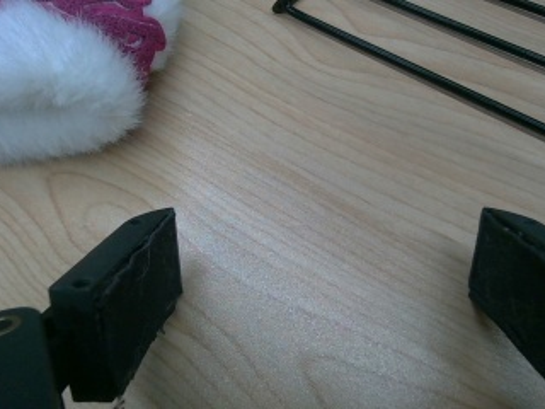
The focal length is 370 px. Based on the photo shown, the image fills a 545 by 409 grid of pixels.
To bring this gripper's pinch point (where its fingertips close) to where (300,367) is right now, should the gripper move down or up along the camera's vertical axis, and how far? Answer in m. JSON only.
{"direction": "down", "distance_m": 0.035}

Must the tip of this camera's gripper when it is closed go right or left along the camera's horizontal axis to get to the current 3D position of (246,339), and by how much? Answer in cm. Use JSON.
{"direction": "left", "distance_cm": 2.2}

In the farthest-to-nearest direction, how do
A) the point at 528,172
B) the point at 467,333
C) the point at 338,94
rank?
1. the point at 338,94
2. the point at 528,172
3. the point at 467,333

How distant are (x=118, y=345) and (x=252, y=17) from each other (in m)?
0.141

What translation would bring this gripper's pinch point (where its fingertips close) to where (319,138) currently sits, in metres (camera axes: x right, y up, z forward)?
(0.001, 0.029, 0.014)

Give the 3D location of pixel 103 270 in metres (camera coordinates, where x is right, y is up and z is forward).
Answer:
(-0.028, -0.011, 0.063)

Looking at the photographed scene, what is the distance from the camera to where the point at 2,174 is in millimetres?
127

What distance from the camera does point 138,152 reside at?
12.7 centimetres

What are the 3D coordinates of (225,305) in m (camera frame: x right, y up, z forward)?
(-0.013, -0.027, 0.101)

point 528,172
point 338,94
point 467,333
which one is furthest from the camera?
point 338,94

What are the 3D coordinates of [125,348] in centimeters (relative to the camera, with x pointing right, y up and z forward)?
(-2.6, -2.5, 6.6)

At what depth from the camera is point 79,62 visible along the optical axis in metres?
0.111

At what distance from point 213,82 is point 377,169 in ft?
0.228

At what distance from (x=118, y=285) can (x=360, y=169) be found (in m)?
0.081

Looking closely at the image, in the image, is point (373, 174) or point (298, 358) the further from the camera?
point (373, 174)

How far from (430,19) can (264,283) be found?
128 mm

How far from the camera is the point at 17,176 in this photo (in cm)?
12.6

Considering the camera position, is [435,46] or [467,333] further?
[435,46]

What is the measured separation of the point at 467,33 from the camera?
5.66 inches

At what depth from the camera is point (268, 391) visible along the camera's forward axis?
0.091 meters

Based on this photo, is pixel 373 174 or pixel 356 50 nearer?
pixel 373 174

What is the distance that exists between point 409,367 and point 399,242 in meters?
0.034

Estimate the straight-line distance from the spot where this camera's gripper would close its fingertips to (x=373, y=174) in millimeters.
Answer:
24

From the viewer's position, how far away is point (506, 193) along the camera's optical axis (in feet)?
0.365

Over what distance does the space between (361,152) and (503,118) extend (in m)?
0.053

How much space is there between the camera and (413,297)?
99 mm

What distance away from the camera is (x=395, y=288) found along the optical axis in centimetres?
10.0
